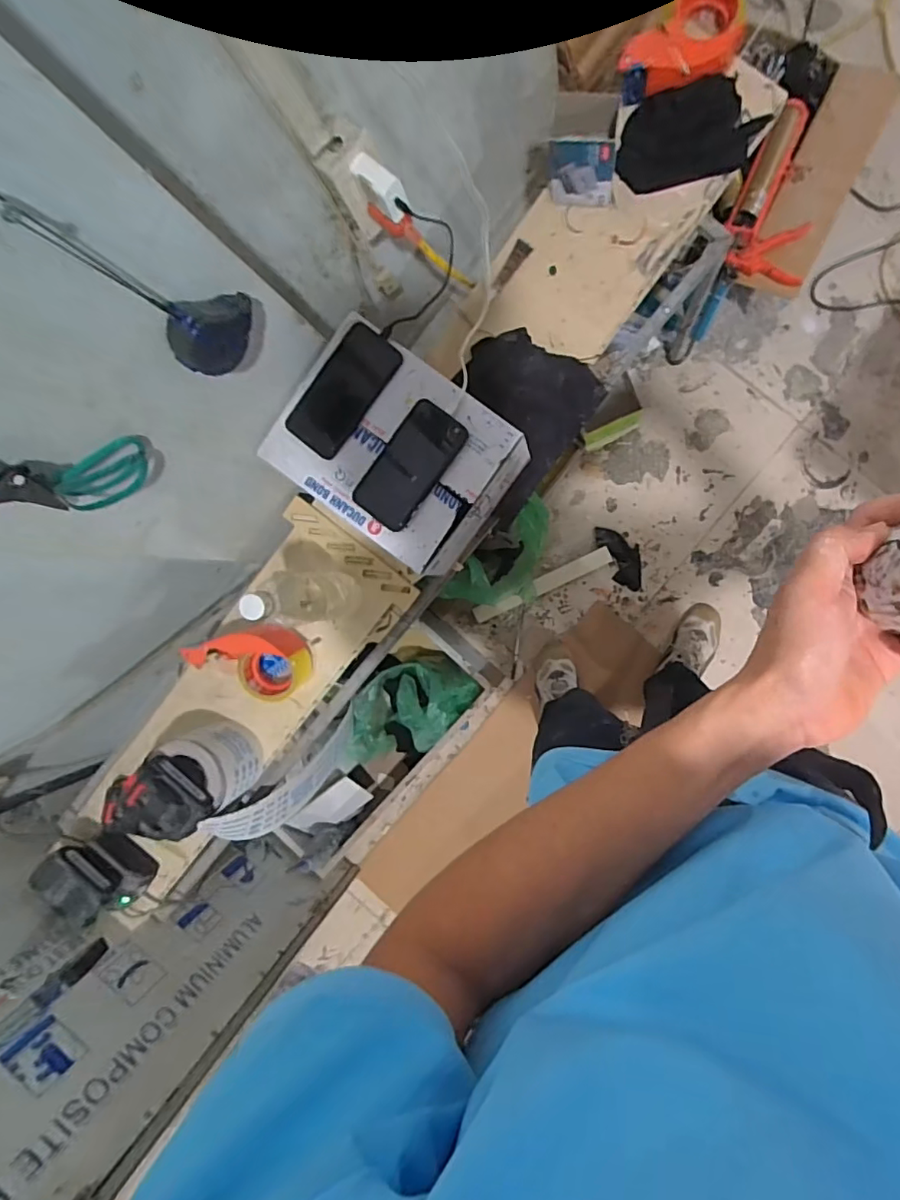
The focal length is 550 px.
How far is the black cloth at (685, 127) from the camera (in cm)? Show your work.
Edges: (614, 169), (774, 114)
Physical size ≈ 24.1 cm
Size in pixels = √((774 − 614)² + (169 − 114)²) = 169 px
Distance = focal length × physical size ÷ size in pixels = 550 × 24.1 ÷ 169 = 78.4 cm
